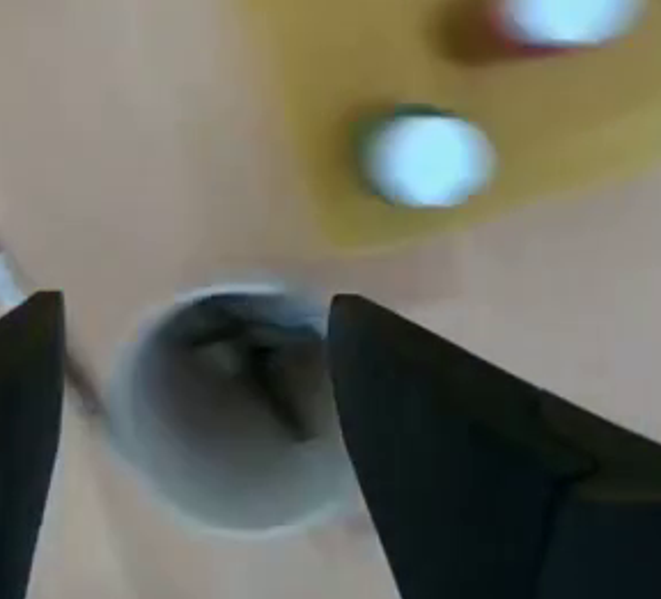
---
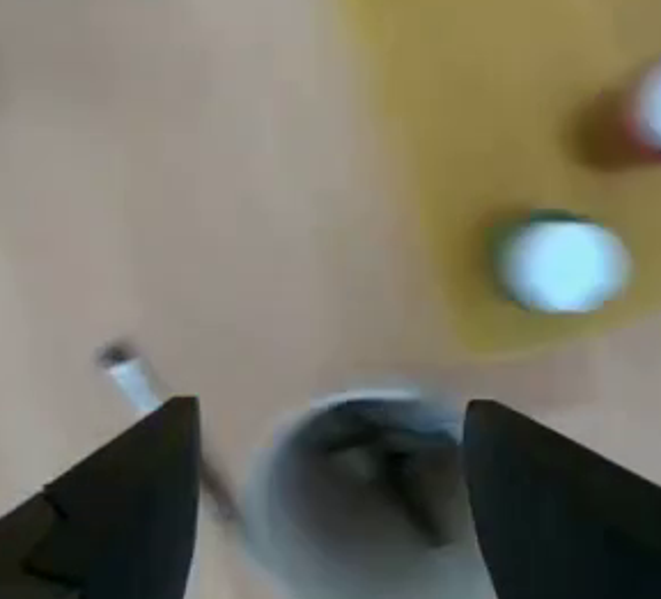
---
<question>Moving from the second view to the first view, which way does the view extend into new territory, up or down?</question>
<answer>down</answer>
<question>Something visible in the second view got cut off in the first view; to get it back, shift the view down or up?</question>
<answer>up</answer>
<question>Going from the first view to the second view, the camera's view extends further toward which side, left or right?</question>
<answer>left</answer>
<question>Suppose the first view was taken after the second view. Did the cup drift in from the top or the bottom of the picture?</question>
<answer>the bottom</answer>
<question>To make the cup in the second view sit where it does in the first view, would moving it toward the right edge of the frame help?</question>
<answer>no</answer>
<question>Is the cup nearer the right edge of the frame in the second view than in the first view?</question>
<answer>yes</answer>
